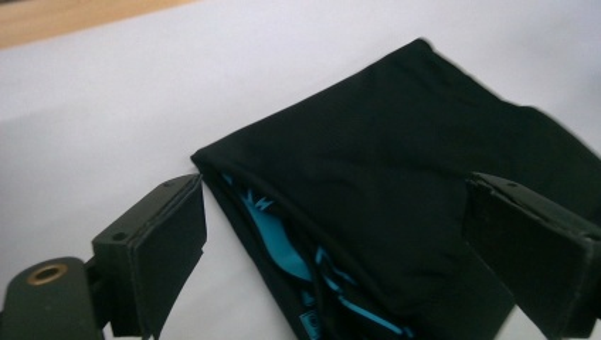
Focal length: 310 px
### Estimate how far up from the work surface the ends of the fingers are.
2.5 in

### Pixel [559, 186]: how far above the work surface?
1.1 in

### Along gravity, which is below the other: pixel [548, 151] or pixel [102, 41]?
pixel [102, 41]

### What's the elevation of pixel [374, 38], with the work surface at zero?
0.0 in

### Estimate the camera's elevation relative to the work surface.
6.5 in

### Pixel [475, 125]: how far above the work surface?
1.0 in

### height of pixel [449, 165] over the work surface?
0.9 in

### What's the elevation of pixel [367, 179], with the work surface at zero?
0.9 in

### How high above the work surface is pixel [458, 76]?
1.0 in

